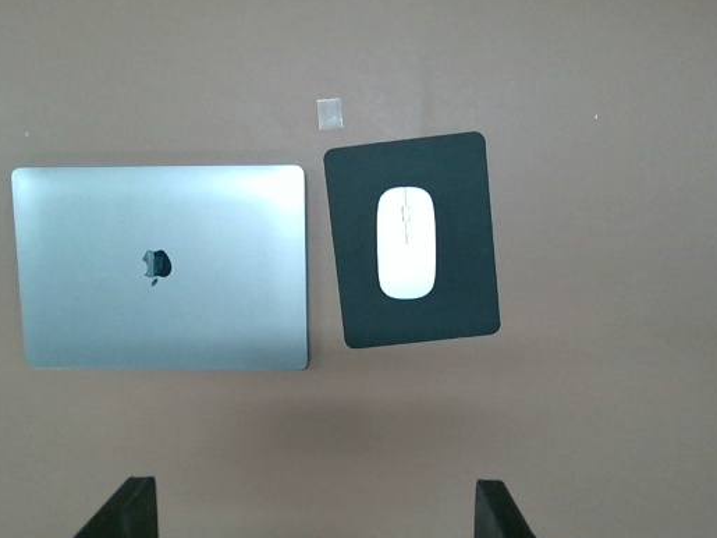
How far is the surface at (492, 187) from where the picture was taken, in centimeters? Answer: 54.9cm.
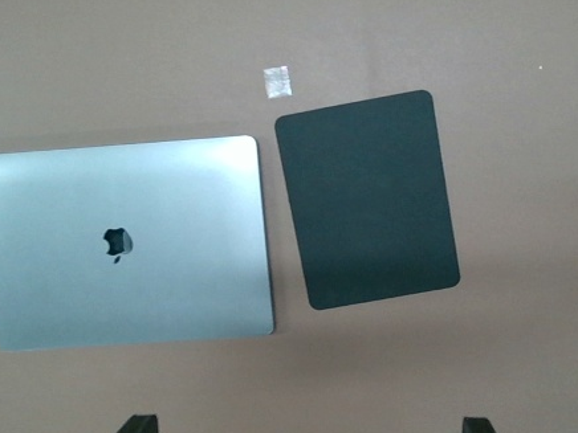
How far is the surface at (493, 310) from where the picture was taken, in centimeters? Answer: 52.6cm.
